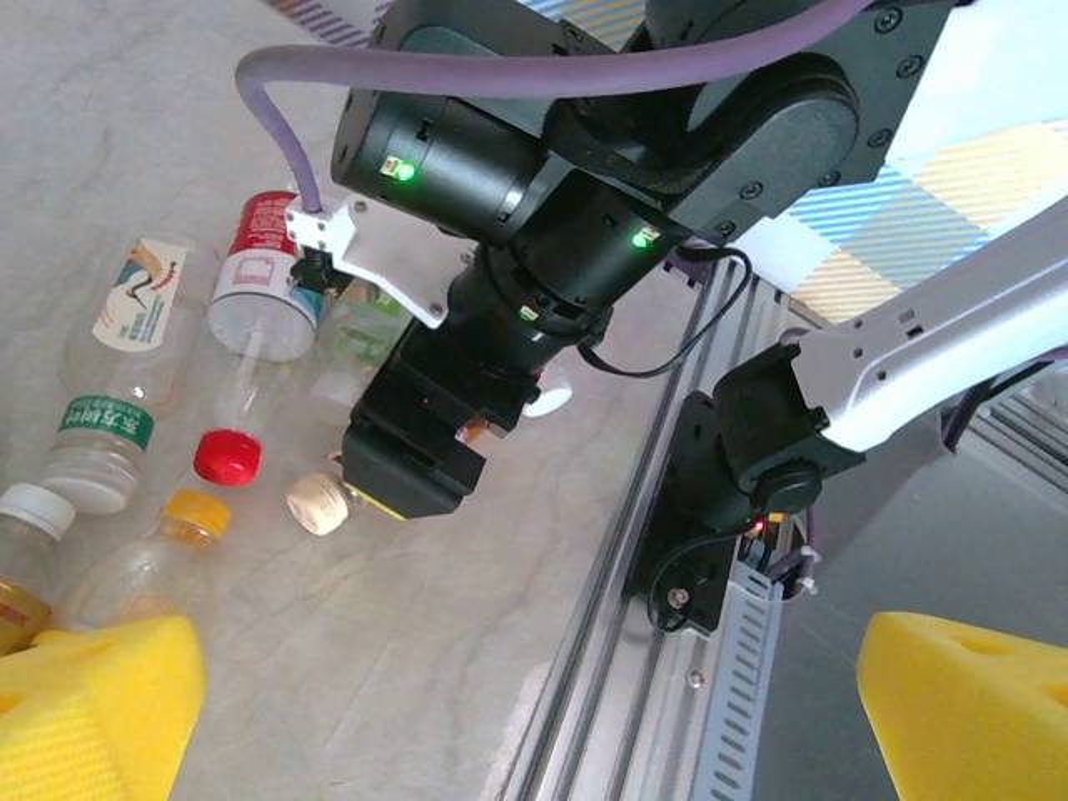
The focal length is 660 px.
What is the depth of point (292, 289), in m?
0.388
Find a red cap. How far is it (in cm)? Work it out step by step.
Pixel: (227, 454)
Edge pixels: (223, 483), (231, 431)
Span in pixels = √((231 − 223)² + (483 − 431)²) = 53 px
Real span ≈ 2.8 cm
Depth = focal length × real span / span in pixels = 660 × 2.8 / 53 = 34.9 cm
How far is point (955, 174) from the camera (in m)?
0.571
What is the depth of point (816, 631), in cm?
48.3
